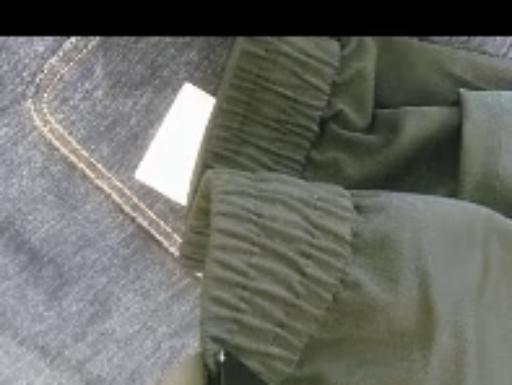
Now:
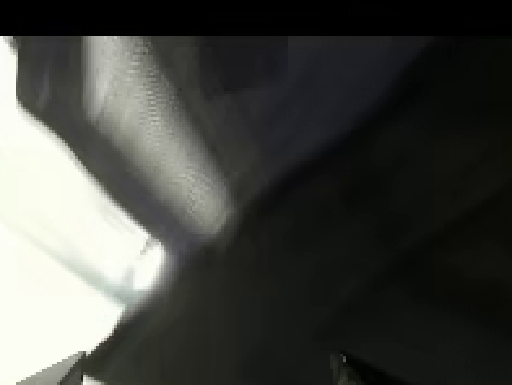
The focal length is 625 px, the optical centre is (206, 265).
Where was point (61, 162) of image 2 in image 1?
out of view
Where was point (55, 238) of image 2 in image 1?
out of view
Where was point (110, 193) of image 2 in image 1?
out of view
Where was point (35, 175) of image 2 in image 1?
out of view
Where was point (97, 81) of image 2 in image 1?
out of view
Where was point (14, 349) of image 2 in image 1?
out of view
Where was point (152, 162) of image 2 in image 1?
out of view
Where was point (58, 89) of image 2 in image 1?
out of view
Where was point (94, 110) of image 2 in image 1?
out of view
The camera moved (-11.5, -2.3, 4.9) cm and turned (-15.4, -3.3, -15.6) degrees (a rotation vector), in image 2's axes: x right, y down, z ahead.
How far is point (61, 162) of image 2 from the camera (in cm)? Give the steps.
Same point in image 1: out of view, so can't triangulate
Estimated depth: about 25.4 cm
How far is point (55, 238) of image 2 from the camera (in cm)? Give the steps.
Same point in image 1: out of view, so can't triangulate
Estimated depth: about 27.3 cm
